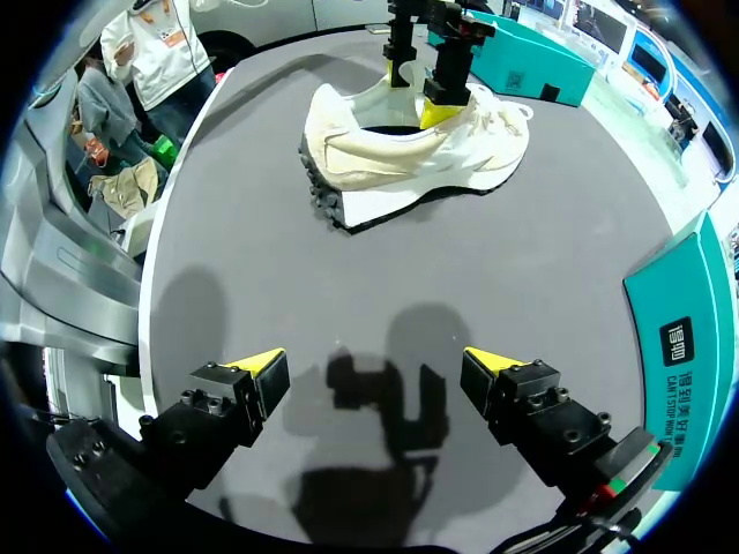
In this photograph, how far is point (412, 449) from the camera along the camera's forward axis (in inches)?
6.22

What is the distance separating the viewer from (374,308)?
0.683 feet

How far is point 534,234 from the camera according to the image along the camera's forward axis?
22.7 centimetres

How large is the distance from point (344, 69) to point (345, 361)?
1.798 feet

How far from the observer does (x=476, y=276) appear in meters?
0.213

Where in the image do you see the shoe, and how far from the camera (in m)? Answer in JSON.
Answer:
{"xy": [404, 157], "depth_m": 0.188}

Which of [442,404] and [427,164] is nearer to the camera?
[442,404]

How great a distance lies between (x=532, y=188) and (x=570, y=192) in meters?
0.075

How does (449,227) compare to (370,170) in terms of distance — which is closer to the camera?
(370,170)

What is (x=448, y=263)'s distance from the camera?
22.0 cm

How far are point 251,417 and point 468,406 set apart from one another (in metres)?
0.173

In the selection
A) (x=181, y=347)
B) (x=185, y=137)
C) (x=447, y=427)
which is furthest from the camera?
(x=185, y=137)

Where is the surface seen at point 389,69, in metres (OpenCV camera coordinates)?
(0.015, -0.197, 0.188)

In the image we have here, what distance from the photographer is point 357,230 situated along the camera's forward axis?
239 mm

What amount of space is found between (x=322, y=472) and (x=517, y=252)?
281 millimetres

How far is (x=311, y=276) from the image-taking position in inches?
8.78

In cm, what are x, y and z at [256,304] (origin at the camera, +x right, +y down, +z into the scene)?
(-11.4, 3.7, 21.5)

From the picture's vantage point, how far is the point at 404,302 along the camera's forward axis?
0.684ft
